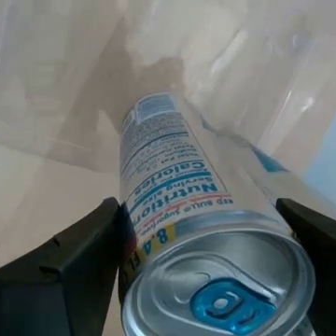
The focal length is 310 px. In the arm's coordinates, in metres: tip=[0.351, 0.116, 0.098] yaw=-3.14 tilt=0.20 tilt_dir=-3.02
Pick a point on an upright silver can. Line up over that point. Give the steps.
Upright silver can: at (174, 187)
Spot straight below the gripper: (201, 218)
Gap right in the picture ~ -0.013 m
Gap up in the picture ~ 0.018 m
Picture right, in the arm's axes = (cos(yaw), sin(yaw)) = (cos(-3.14), sin(-3.14)) = (-1.000, -0.002)
Picture up, in the arm's axes = (-sin(yaw), cos(yaw)) = (0.002, -1.000)
Move = gap right * picture right + gap up * picture up = -0.013 * (-1.000, -0.002) + 0.018 * (0.002, -1.000) = (0.013, -0.018) m
Goal = tip + move = (0.351, 0.116) + (0.013, -0.018) = (0.364, 0.098) m
Length of the move = sqrt(0.013**2 + (-0.018)**2) = 0.022 m
Lined up already (within 0.02 m)? 0.022 >= 0.02, so no
